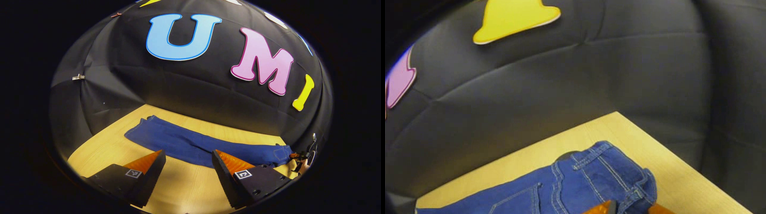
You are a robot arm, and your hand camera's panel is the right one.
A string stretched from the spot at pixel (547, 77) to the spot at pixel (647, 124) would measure 21.4 centimetres.
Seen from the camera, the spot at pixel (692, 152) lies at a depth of 29.6 centimetres.
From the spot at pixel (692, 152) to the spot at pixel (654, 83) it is 19.7 centimetres.
